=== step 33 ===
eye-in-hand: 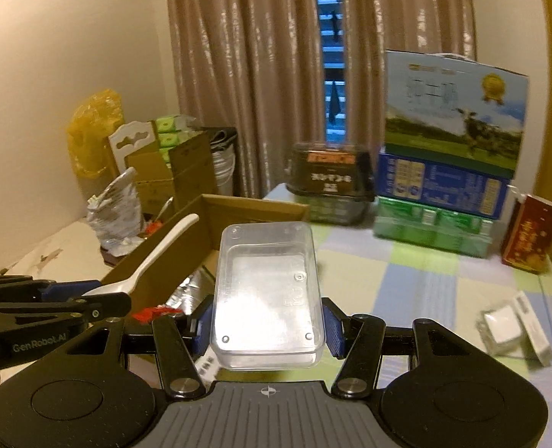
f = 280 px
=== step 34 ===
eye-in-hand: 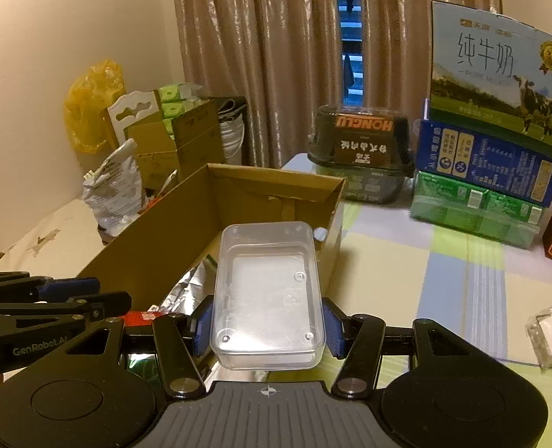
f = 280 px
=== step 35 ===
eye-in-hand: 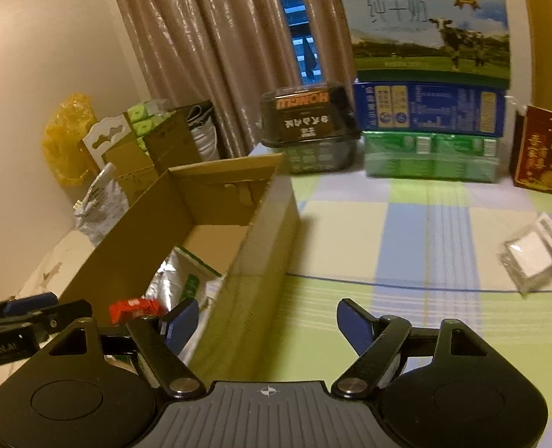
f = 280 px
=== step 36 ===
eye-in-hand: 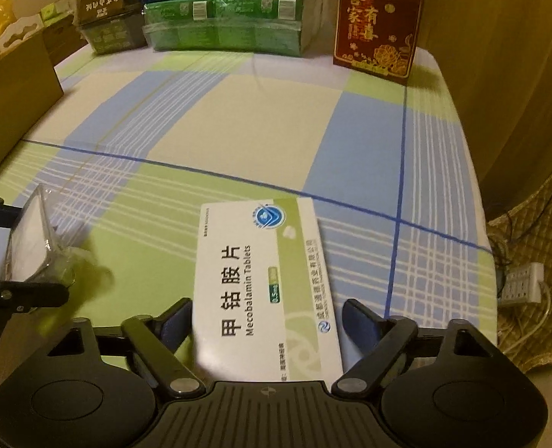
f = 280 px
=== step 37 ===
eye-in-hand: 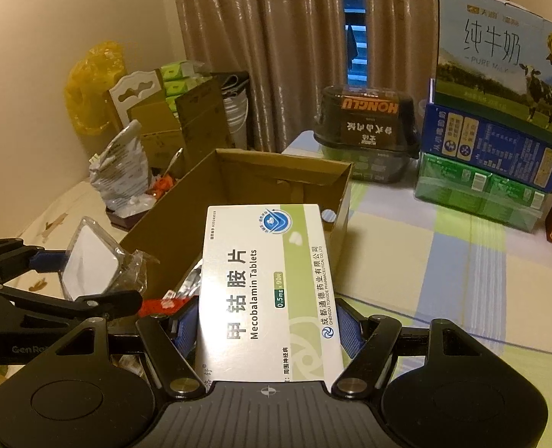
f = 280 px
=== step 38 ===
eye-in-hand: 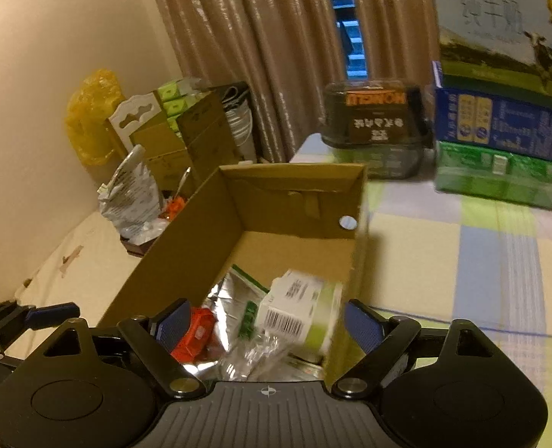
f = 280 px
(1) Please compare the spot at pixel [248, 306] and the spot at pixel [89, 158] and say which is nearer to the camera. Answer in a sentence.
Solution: That's the spot at pixel [248, 306].
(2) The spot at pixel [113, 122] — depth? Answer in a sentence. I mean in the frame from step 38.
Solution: That's 110.0 cm.
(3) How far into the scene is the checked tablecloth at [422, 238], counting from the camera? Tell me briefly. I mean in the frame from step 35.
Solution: Looks like 38.4 cm.
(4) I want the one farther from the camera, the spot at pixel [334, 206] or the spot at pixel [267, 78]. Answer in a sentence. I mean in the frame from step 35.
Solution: The spot at pixel [267, 78] is further.
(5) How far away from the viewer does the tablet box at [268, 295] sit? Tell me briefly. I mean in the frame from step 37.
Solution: Roughly 12.7 cm.
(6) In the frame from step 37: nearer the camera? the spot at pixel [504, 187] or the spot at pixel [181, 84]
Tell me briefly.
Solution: the spot at pixel [504, 187]
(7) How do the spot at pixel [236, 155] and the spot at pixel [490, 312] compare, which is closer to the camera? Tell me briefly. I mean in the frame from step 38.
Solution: Looks like the spot at pixel [490, 312].
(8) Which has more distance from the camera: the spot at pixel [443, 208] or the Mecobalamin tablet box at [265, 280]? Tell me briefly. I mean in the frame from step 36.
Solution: the spot at pixel [443, 208]
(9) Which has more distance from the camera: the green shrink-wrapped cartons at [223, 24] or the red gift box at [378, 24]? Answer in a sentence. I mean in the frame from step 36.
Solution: I think the green shrink-wrapped cartons.
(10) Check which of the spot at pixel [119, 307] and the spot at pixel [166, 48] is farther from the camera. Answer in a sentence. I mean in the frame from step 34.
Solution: The farther one is the spot at pixel [166, 48].
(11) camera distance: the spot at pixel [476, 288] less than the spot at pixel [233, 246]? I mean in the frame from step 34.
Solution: No
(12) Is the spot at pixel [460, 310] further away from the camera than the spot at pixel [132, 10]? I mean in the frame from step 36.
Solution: No
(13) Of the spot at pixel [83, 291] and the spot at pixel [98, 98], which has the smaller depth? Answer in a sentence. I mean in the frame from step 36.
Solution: It's the spot at pixel [83, 291].
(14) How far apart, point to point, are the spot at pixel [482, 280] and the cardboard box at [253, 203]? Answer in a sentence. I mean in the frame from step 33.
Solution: The distance is about 47.2 cm.
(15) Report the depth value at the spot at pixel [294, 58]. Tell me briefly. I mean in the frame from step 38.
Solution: Looks like 134.4 cm.
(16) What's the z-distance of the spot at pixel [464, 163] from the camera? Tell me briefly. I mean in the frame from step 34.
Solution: 39.2 cm, roughly.
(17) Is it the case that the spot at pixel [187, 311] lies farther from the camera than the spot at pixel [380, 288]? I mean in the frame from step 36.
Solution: No
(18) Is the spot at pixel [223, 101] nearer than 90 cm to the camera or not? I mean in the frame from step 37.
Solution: No
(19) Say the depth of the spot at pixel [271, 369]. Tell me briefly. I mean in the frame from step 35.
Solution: Somewhere near 28.7 cm.
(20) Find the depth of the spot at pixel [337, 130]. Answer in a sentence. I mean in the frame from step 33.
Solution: That's 157.6 cm.
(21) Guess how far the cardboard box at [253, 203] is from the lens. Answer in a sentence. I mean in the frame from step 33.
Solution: It's 49.7 cm away.
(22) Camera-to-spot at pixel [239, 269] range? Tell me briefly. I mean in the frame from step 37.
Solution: Close to 13.5 cm.
